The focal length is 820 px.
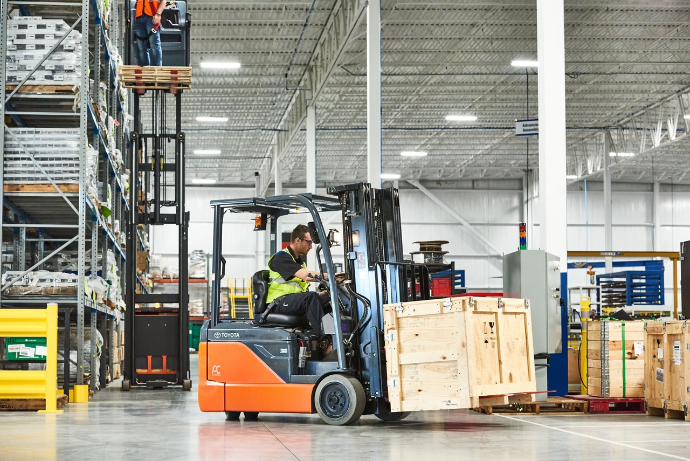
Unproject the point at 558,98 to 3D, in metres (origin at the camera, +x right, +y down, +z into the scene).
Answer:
(2.46, -1.52, 9.52)

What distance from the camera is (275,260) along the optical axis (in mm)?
7820

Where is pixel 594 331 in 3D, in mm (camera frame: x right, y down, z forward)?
(2824, 1140, 9305)

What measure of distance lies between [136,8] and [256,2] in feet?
24.7

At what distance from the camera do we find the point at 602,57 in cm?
2219

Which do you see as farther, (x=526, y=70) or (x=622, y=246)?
(x=622, y=246)

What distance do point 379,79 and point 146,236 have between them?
36.3 feet

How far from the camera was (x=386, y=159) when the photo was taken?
35656 mm

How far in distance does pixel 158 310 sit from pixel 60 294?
6.37ft

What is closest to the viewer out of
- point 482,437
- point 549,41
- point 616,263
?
point 482,437

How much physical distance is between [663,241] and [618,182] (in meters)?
3.46

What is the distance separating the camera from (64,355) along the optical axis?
32.3 feet

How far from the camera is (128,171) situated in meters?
17.4

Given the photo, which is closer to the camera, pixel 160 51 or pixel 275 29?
pixel 160 51

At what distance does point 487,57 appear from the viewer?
22375 millimetres

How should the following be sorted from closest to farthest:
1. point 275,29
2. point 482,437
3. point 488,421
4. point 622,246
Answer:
1. point 482,437
2. point 488,421
3. point 275,29
4. point 622,246

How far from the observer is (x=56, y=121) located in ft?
38.3

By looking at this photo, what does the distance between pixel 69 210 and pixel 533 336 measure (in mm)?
7109

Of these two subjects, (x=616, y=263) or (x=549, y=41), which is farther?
(x=616, y=263)

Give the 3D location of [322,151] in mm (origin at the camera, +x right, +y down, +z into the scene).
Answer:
(-972, -3338, 34906)

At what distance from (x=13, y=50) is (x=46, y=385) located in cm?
420

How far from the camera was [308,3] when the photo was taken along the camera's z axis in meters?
18.9

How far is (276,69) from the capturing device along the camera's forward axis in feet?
79.4
